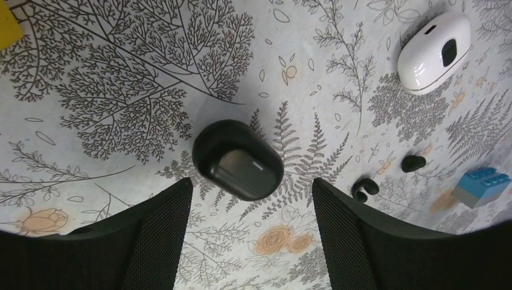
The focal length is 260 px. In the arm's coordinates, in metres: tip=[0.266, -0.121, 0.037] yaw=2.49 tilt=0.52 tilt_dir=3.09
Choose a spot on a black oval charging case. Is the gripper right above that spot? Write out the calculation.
Black oval charging case: at (237, 161)
Going straight down, the gripper lands at: (250, 176)
Error right in the picture ≈ -0.008 m
Error up in the picture ≈ 0.013 m
Picture right, in the arm's axes = (cos(yaw), sin(yaw)) = (cos(2.49), sin(2.49)) = (-0.795, 0.606)
Picture up, in the arm's axes = (-sin(yaw), cos(yaw)) = (-0.606, -0.795)
Move = error right * picture right + error up * picture up = -0.008 * (-0.795, 0.606) + 0.013 * (-0.606, -0.795) = (-0.002, -0.015) m
Goal = tip + move = (0.266, -0.121) + (-0.002, -0.015) = (0.264, -0.136) m
Length of the move = sqrt((-0.002)^2 + (-0.015)^2) = 0.015 m
Lined up (within 0.02 m)? 0.015 < 0.02, so yes
